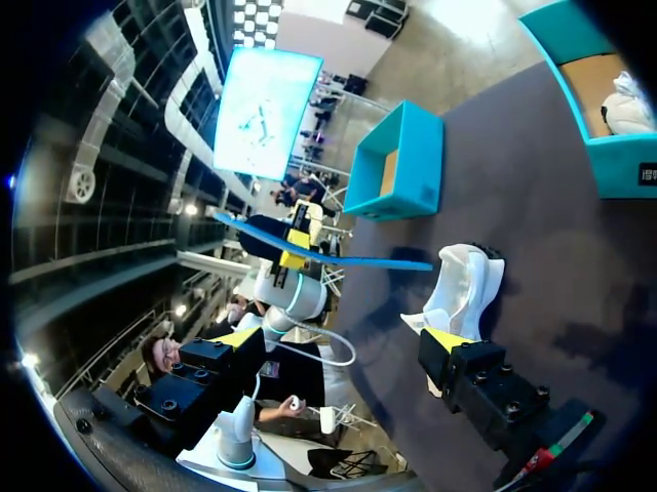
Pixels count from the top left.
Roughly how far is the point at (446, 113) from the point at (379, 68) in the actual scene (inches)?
Straight line: 205.7 in.
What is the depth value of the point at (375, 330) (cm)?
Its depth is about 69.4 cm.
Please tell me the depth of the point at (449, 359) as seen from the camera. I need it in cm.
Depth: 7.4 cm.
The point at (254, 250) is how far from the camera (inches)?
About 12.8 in.
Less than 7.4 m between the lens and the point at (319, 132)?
Yep.
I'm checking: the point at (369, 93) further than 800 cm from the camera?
Nope.
